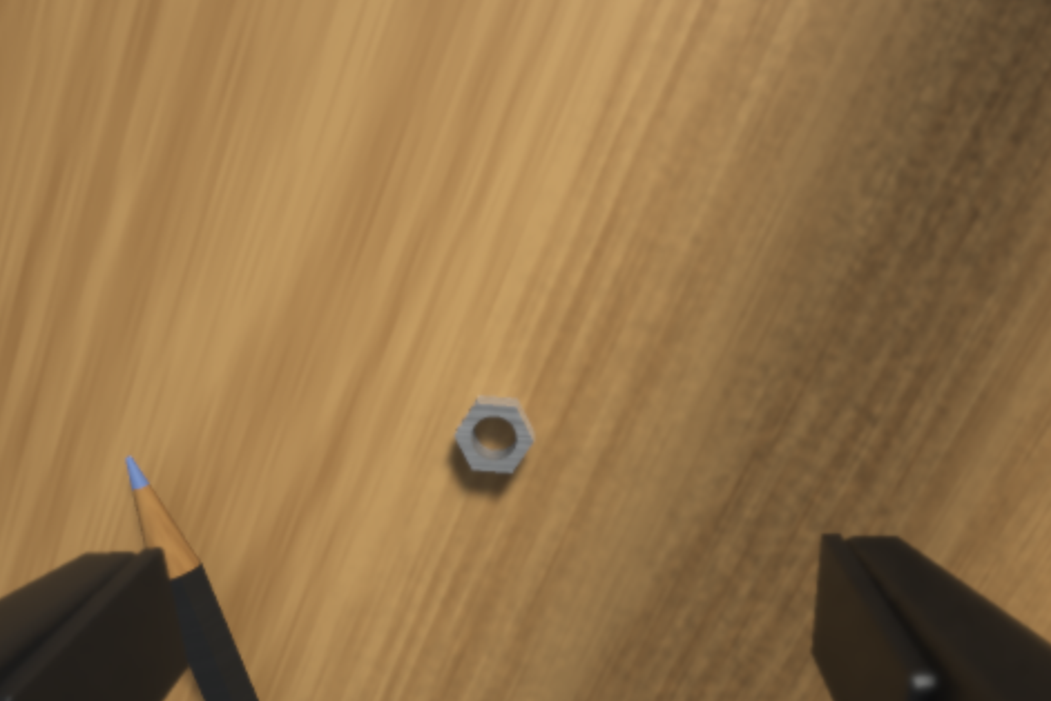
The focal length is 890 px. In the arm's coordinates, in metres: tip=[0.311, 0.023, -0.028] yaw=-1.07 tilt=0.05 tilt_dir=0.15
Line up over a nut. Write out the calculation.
Nut: at (489, 456)
Where the gripper would land: (523, 436)
Offset right in the image ~ -0.007 m
Offset up in the image ~ -0.004 m
Image right, in the arm's axes = (cos(yaw), sin(yaw)) = (cos(-1.07), sin(-1.07)) = (0.480, -0.877)
Image up, in the arm's axes = (-sin(yaw), cos(yaw)) = (0.877, 0.480)
Move = offset right * image right + offset up * image up = -0.007 * (0.480, -0.877) + (-0.004) * (0.877, 0.480) = (-0.007, 0.004) m
Goal = tip + move = (0.311, 0.023) + (-0.007, 0.004) = (0.304, 0.027) m
Length of the move = sqrt((-0.007)**2 + 0.004**2) = 0.008 m
Lined up before the move (within 0.02 m)? 0.008 < 0.02, so yes
